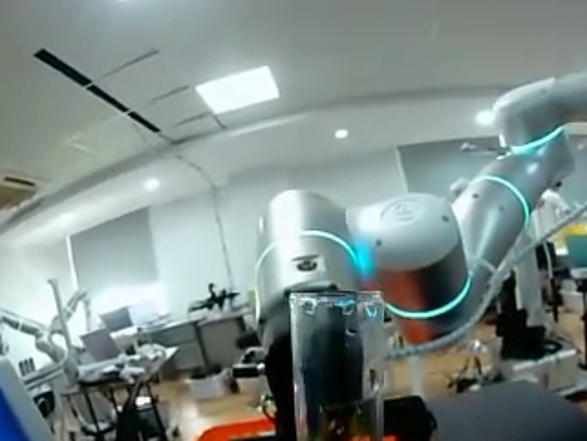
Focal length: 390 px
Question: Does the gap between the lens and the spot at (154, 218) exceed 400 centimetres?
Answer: Yes

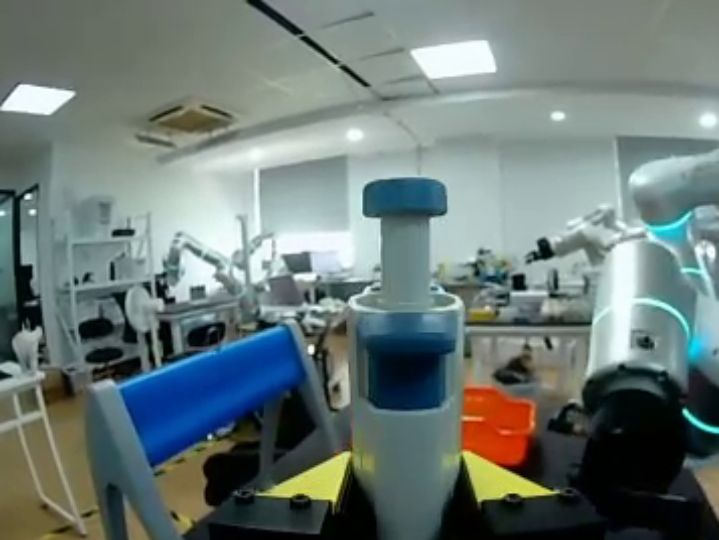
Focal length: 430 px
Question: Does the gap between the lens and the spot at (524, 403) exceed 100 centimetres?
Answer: No

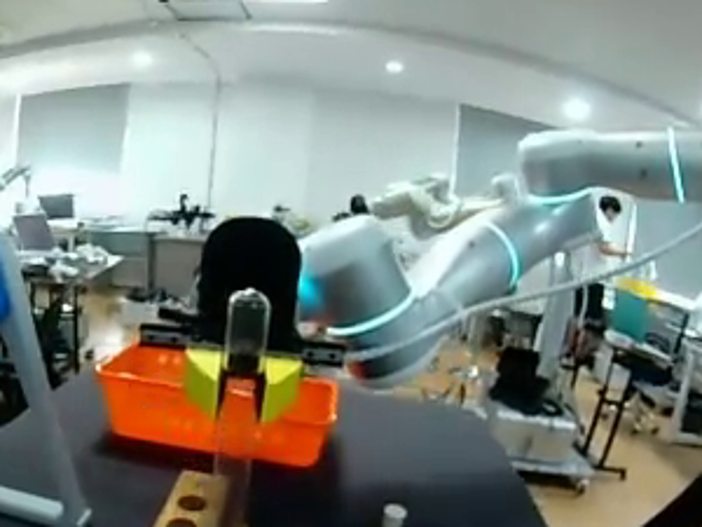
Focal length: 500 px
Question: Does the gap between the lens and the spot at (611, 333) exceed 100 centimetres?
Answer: Yes

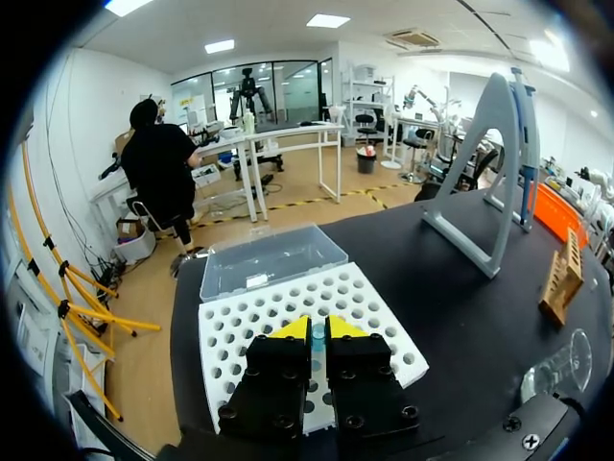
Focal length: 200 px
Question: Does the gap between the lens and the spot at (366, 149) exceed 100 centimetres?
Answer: Yes

